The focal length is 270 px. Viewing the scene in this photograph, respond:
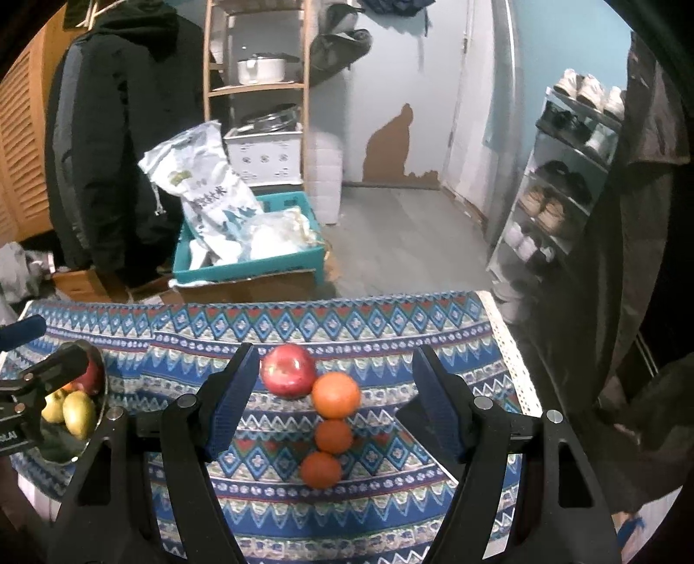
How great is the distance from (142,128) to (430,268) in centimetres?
115.0

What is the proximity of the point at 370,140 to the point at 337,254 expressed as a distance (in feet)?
2.684

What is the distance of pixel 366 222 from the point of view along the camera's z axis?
1.335m

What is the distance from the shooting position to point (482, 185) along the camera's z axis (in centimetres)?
139.9

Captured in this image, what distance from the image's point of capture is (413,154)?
60.69 inches

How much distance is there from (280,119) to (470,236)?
1130mm

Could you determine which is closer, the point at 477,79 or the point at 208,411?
the point at 208,411

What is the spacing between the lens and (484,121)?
1200mm

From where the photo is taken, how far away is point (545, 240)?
2.490 ft

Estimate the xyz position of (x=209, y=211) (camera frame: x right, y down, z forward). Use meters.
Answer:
(-0.281, -0.155, 0.536)

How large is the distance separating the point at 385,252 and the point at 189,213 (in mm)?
848

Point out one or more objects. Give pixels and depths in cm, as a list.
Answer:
- blue patterned tablecloth [391, 330]: 41.0 cm

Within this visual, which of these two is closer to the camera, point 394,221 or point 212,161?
point 212,161

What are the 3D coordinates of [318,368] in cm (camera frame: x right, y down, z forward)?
(-2.4, 12.6, 36.9)

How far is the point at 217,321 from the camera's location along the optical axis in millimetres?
395

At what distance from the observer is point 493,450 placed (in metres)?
0.051

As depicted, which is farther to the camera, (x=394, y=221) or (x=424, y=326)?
(x=394, y=221)

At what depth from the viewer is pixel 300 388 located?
30.4 centimetres
